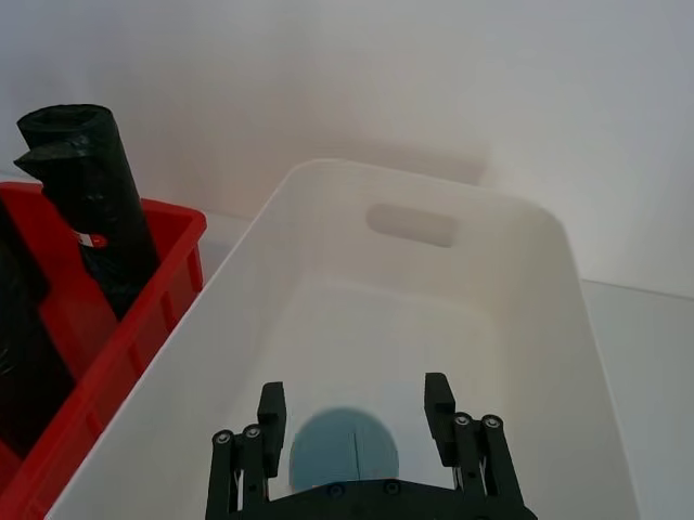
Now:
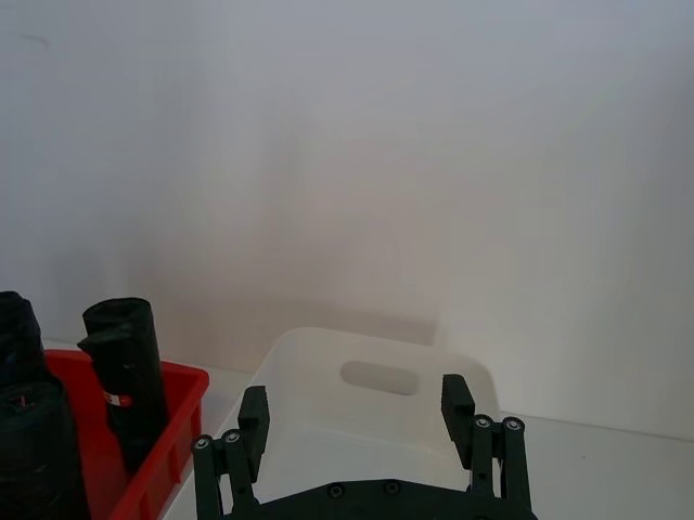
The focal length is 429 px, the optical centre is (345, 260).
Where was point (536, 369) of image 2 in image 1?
[597, 224]
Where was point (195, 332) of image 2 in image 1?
[189, 169]
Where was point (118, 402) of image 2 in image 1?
[91, 242]
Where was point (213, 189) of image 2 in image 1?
out of view
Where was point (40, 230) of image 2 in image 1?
out of view
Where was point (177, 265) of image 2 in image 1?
[157, 81]
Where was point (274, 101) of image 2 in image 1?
out of view
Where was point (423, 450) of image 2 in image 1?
[456, 308]
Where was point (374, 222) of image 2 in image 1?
[419, 15]
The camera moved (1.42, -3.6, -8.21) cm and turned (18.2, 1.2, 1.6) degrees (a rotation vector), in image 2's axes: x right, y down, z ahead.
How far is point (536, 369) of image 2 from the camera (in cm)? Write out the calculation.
Same point in image 1: (597, 224)
Lens distortion: small
Corrected for the turn = (597, 224) rotated by (-18.2, -1.2, -1.6) degrees = (591, 355)
Shift in x = 591 - 536 = 55 px
Pixels from centre = 591 - 345 = 246 px
Depth = (focal length × move right - pixels from centre × move ahead) / shift = (429 × 1.42 - 246 × (-8.21)) / 55 = (609.18 - (-2019.66)) / 55 = 2628.84 / 55 = 47.8 cm
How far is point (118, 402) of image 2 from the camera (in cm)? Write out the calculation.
Same point in image 1: (91, 242)
Lens distortion: small
Corrected for the turn = (91, 242) rotated by (-18.2, -1.2, -1.6) degrees = (69, 390)
Shift in x = 69 - 118 = -49 px
Pixels from centre = 69 - 345 = -276 px
Depth = (focal length × move right - pixels from centre × move ahead) / shift = (429 × 1.42 - (-276) × (-8.21)) / (-49) = (609.18 - 2265.96) / (-49) = -1656.78 / (-49) = 33.8 cm
